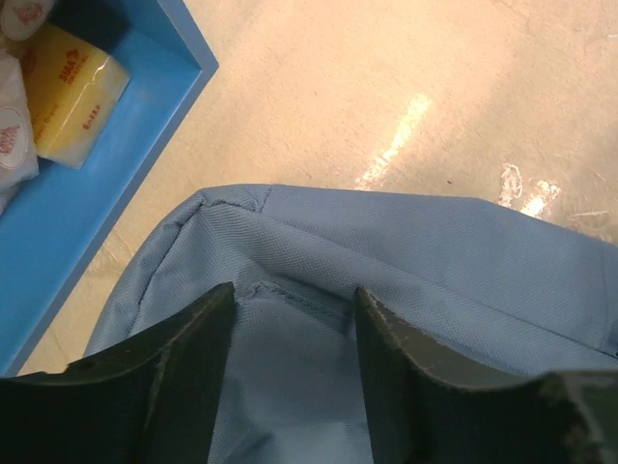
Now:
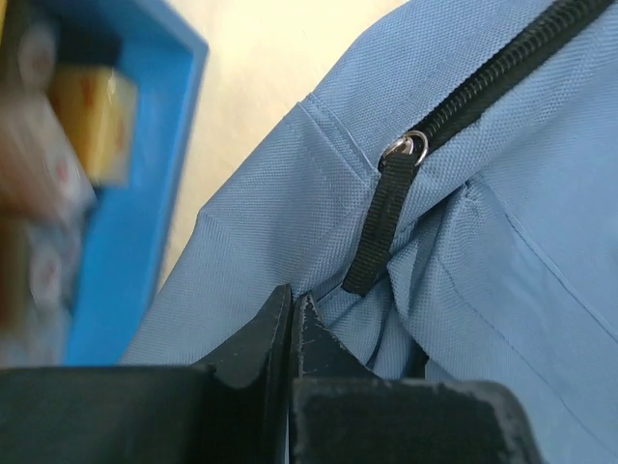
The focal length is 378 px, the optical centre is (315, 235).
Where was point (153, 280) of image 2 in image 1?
[68, 279]
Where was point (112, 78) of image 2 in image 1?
[105, 63]
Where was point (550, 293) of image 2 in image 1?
hidden
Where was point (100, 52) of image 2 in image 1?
[103, 27]
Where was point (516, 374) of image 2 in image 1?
out of view
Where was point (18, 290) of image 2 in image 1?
out of view
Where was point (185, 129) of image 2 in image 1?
[163, 138]
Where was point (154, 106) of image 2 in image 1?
[140, 103]
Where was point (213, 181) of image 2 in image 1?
[173, 200]
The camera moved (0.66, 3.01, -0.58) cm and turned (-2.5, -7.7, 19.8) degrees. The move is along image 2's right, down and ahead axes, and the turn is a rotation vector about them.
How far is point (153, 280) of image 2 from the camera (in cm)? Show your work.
Match in image 1: (68, 279)
Lens distortion: small
With the camera's turn undone = (68, 279) rotated by (2.5, 7.7, -19.8) degrees = (159, 327)
Disparity in y = 327 − 280 = 47 px
Pixels from centre = 327 − 235 = 92 px
Depth = (focal length × move down − pixels from centre × move ahead) ÷ disparity = (378 × 3.01 − 92 × (-0.58)) ÷ 47 = (1137.78 − (-53.36)) ÷ 47 = 1191.14 ÷ 47 = 25.3 cm
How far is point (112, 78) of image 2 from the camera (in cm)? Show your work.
Match in image 1: (105, 63)
Lens distortion: small
With the camera's turn undone = (105, 63) rotated by (2.5, 7.7, -19.8) degrees = (119, 125)
Disparity in y = 125 − 78 = 47 px
Pixels from centre = 125 − 235 = -110 px
Depth = (focal length × move down − pixels from centre × move ahead) ÷ disparity = (378 × 3.01 − (-110) × (-0.58)) ÷ 47 = (1137.78 − 63.8) ÷ 47 = 1073.98 ÷ 47 = 22.9 cm
